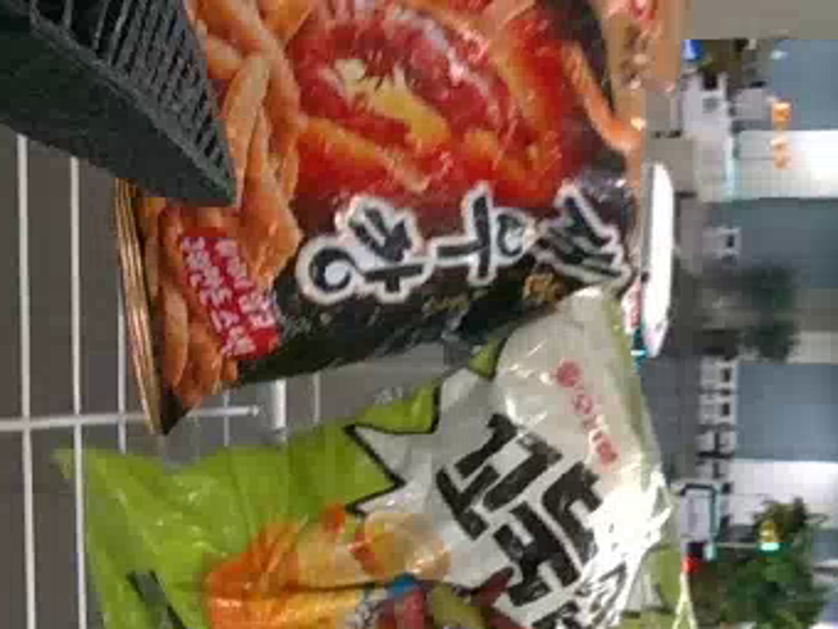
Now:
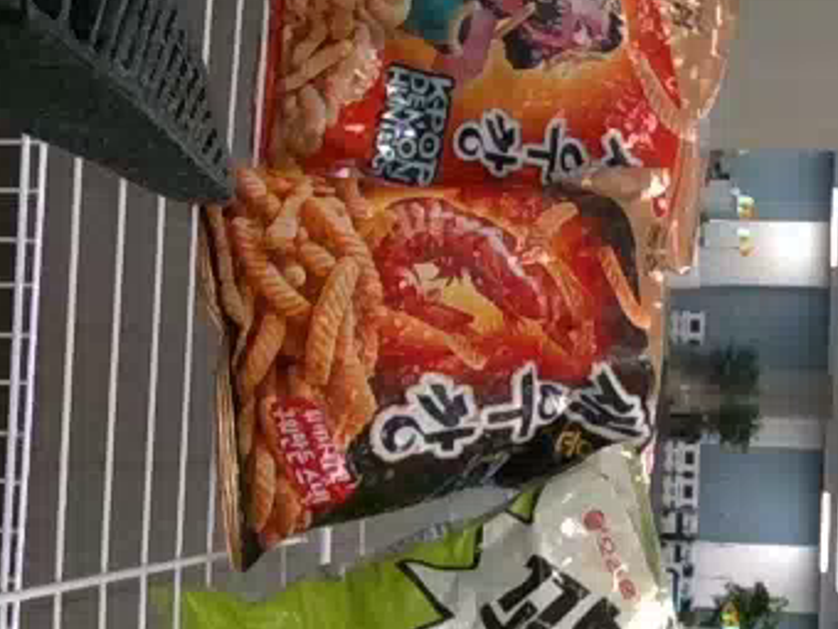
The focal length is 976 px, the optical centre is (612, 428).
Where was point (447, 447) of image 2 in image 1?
[392, 288]
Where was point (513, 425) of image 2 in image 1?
[470, 263]
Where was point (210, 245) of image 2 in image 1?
hidden
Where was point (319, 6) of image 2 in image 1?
out of view
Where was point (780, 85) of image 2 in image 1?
out of view
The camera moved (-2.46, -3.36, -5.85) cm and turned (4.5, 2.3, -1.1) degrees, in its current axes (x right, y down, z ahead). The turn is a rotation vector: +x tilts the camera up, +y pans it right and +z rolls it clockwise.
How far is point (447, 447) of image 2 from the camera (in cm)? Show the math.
Match in image 1: (392, 288)
Lens distortion: small
With the camera's turn undone = (392, 288) rotated by (-4.5, -2.3, 1.1) degrees = (354, 360)
Disparity in x = 354 - 447 = -93 px
Pixels from centre = 354 - 612 = -258 px
Depth = (focal length * move right - pixels from centre * move ahead) / disparity = (976 * (-2.46) - (-258) * (-5.85)) / (-93) = (-2400.96 - 1509.3) / (-93) = -3910.26 / (-93) = 42.0 cm
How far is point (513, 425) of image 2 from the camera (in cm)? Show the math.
Match in image 1: (470, 263)
Lens distortion: small
With the camera's turn undone = (470, 263) rotated by (-4.5, -2.3, 1.1) degrees = (434, 337)
Disparity in y = 337 - 425 = -88 px
Pixels from centre = 337 - 428 = -91 px
Depth = (focal length * move down - pixels from centre * move ahead) / disparity = (976 * (-3.36) - (-91) * (-5.85)) / (-88) = (-3279.36 - 532.35) / (-88) = -3811.71 / (-88) = 43.3 cm
